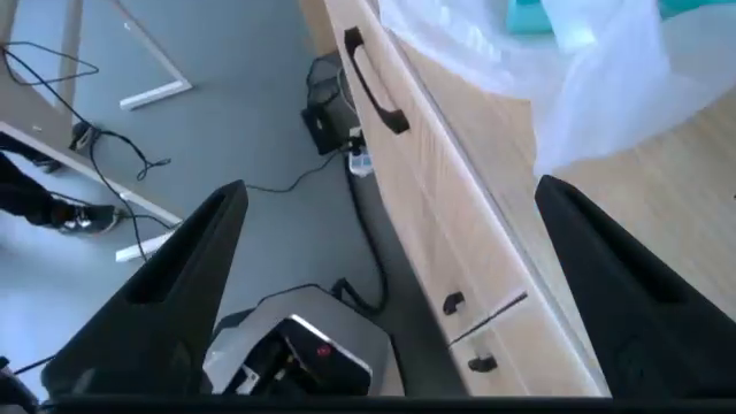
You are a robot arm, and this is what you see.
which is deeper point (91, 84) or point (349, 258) Point (91, 84).
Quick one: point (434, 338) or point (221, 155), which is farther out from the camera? Point (221, 155).
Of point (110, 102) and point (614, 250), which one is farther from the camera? Point (110, 102).
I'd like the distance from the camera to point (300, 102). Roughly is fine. 138 centimeters.
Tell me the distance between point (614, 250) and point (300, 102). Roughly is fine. 138 centimeters.
